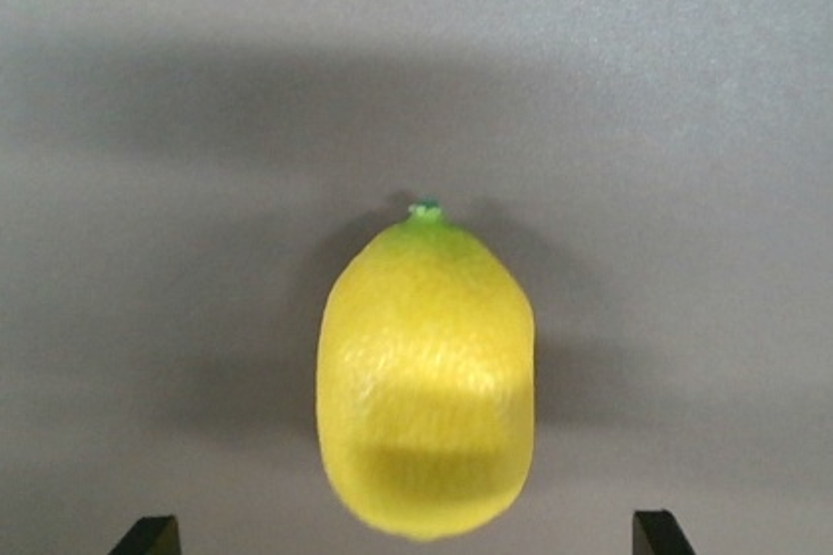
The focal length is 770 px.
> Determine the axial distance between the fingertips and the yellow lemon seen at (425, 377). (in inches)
Around 0.7in.
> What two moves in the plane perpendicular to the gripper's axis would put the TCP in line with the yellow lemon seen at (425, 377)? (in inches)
Right: 0.1in, then up: 1.1in.
